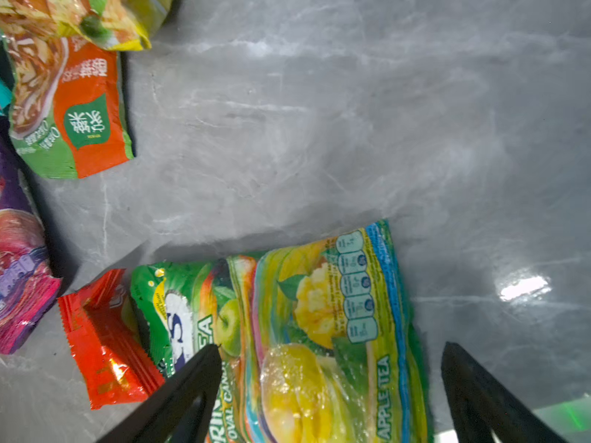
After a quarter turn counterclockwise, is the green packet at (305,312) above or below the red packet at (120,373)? above
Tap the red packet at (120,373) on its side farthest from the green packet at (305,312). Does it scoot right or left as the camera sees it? right
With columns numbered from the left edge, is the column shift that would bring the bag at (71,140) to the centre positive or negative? positive
